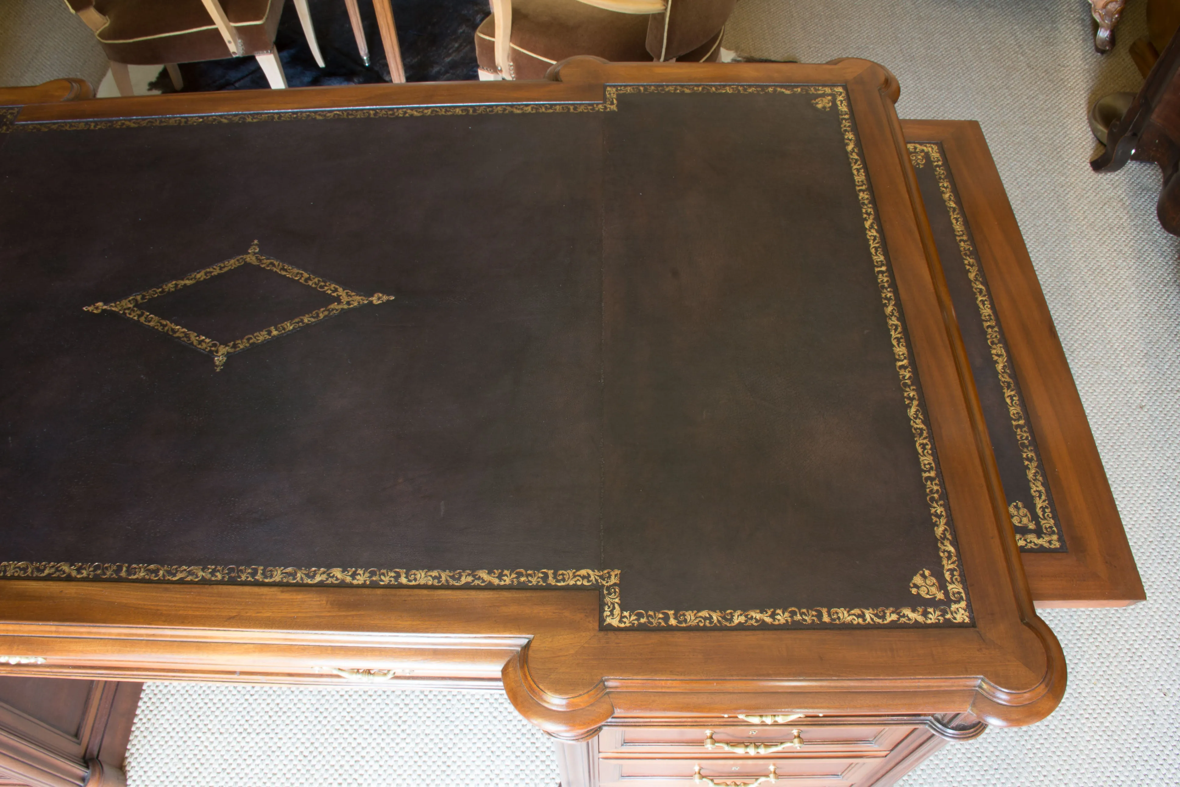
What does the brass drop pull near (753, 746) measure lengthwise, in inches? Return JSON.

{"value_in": 4.8}

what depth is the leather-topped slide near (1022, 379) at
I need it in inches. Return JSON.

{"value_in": 53.0}

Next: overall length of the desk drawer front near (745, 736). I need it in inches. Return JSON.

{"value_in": 15.4}

